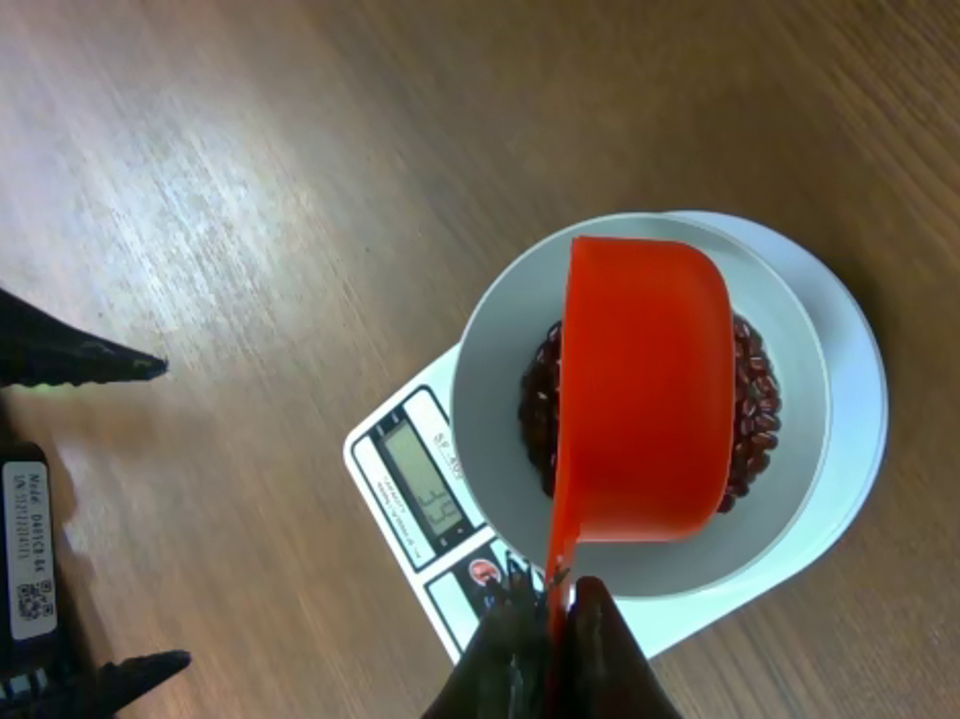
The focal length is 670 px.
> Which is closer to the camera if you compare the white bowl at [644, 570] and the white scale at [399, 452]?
the white bowl
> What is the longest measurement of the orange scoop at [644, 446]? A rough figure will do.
2 inches
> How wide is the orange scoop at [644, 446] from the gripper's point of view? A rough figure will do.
1 inch
